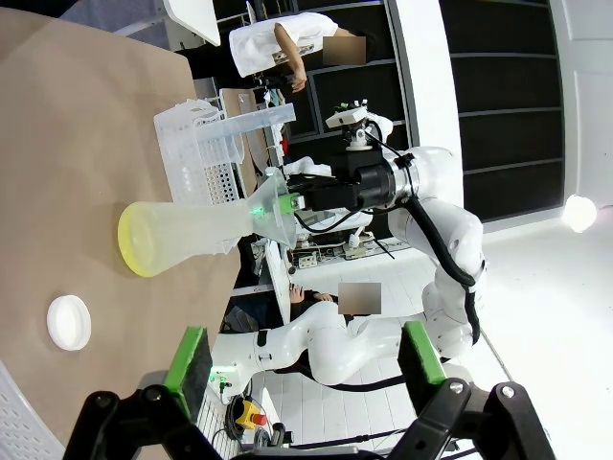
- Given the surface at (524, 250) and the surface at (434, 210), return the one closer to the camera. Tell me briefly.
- The closer one is the surface at (434, 210).
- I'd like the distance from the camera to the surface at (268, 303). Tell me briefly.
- Close to 2.49m.
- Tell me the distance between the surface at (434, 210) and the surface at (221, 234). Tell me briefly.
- About 0.32m.
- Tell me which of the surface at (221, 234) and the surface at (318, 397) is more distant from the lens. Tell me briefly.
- The surface at (318, 397) is further away.
